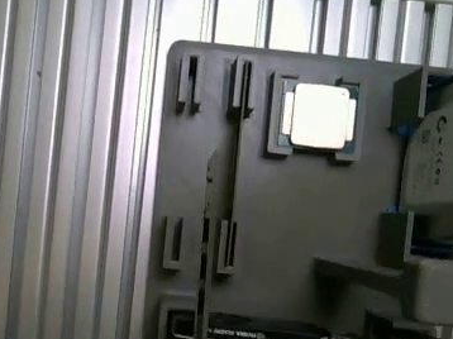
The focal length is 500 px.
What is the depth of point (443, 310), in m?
0.215
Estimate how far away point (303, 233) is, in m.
0.351
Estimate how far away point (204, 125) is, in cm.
34.9
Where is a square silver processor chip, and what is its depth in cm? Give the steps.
Location: (316, 110)
Edges: (282, 113), (354, 119)
Apparent span = √((354 - 282)² + (119 - 113)²) = 72 px
True span ≈ 5.0 cm
Depth = focal length · true span / apparent span = 500 · 5.0 / 72 = 34.7 cm
